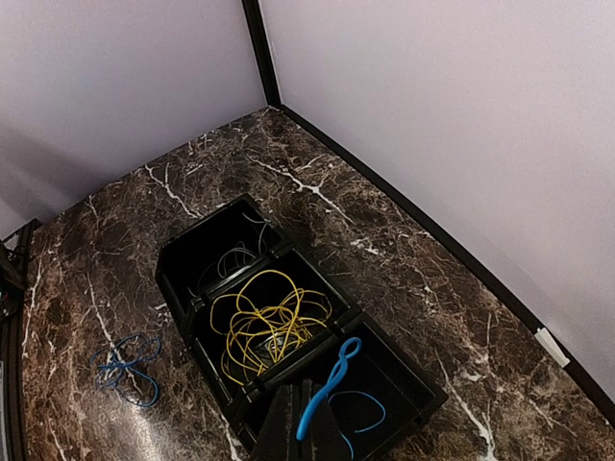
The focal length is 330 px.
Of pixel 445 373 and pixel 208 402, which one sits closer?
pixel 445 373

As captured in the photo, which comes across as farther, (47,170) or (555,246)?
(47,170)

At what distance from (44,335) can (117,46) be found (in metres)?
0.600

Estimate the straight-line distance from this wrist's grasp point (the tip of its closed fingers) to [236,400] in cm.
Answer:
22.9

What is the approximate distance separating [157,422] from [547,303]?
20.10 inches

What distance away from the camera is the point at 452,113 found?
35.4 cm

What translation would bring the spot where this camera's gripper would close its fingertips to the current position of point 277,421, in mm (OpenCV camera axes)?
(-6, -5, -22)

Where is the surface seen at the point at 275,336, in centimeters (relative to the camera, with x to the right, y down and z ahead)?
(-2.7, 12.4, 37.5)

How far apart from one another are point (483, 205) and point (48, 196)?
3.015 ft

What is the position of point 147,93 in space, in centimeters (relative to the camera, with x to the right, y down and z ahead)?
(-35.3, -32.2, 67.0)

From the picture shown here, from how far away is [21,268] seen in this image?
1.820 ft

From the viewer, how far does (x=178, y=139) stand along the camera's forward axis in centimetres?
78.4

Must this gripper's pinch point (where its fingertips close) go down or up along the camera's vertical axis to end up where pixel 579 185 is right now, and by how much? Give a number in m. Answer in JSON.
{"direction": "up", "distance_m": 0.096}

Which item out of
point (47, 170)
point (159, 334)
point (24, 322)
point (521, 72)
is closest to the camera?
point (521, 72)

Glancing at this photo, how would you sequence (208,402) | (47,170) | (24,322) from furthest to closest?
(47,170) > (24,322) > (208,402)

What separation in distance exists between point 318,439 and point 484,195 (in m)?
0.392

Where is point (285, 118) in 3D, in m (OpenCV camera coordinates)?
(-0.029, -0.263, 0.738)

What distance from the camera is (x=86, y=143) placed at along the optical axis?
0.653m

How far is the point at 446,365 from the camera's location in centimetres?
33.1

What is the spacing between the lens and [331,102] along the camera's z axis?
0.607 metres

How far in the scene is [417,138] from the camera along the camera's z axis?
438 mm

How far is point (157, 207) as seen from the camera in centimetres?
60.2

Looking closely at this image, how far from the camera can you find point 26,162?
585 millimetres

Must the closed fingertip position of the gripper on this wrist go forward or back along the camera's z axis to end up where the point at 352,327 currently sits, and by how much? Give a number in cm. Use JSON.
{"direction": "forward", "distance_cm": 21.1}

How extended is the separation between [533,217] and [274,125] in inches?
22.69

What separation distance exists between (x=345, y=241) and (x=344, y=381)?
0.672 feet

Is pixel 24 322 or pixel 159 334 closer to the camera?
pixel 159 334
